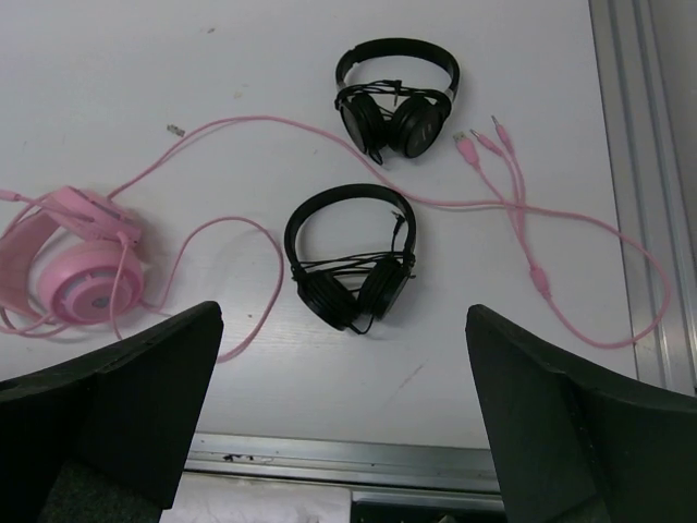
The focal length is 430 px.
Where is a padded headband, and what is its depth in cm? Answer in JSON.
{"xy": [381, 48], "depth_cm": 56.0}
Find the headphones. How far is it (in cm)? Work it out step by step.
Pixel: (407, 130)
Opposite edges: (335, 101), (453, 101)
Size in pixels = 453 - 335 = 118 px
Actual size ≈ 13.8 cm
Depth = focal length · actual size / size in pixels = 430 · 13.8 / 118 = 50.3 cm
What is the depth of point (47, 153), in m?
0.608
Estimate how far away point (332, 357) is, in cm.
48.0
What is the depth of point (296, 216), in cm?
50.4
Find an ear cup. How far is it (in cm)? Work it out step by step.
Pixel: (381, 289)
Opposite edges: (366, 313), (398, 261)
Size in pixels = √((398 - 366)² + (313 - 261)²) = 61 px
Actual size ≈ 6.3 cm
Depth = focal length · actual size / size in pixels = 430 · 6.3 / 61 = 44.4 cm
